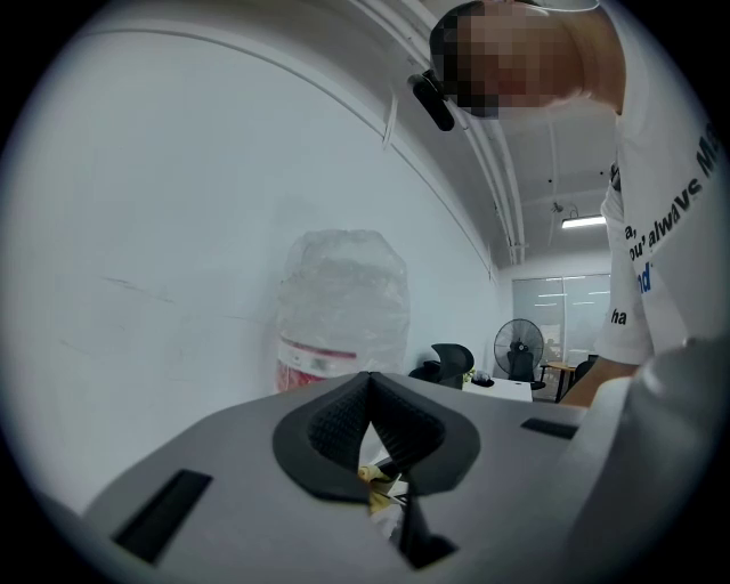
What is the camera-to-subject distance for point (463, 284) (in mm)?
1348

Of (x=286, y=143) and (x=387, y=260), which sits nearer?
(x=387, y=260)

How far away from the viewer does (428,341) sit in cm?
87.9

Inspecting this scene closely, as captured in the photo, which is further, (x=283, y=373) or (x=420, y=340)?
(x=420, y=340)

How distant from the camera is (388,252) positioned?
0.941 ft

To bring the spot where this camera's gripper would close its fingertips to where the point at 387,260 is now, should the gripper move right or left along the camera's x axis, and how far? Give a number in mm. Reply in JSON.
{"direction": "right", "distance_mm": 26}

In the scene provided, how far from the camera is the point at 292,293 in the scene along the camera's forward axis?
0.242m

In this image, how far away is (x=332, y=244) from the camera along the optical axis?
234mm

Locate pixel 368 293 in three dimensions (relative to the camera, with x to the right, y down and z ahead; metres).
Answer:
(0.004, 0.007, 0.249)

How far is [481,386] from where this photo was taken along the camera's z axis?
3.804 ft

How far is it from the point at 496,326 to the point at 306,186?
3.771m

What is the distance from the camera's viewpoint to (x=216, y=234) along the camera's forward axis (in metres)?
0.299

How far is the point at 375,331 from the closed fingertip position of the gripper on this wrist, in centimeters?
14.2

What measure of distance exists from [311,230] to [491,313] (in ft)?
9.217

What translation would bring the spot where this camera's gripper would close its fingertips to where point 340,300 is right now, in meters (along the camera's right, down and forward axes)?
(-0.044, -0.038, 0.124)

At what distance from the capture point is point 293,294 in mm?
241

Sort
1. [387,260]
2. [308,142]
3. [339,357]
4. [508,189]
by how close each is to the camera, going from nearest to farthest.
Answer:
[339,357] < [387,260] < [308,142] < [508,189]

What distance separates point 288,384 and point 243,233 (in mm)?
342

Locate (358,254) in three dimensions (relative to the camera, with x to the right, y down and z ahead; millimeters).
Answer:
(-11, -50, 246)

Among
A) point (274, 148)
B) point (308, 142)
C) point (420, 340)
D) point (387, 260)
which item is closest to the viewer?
point (387, 260)

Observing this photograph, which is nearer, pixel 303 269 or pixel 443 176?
pixel 303 269

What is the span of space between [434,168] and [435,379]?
1475 millimetres

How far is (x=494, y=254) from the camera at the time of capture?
2920 mm

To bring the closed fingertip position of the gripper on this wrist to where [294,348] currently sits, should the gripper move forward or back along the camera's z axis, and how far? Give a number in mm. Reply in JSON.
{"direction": "forward", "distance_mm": 128}

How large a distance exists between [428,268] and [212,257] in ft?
2.985

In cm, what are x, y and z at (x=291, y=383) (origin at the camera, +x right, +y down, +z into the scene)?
(-11.4, 14.4, 23.0)

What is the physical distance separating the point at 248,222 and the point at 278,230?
0.078 metres
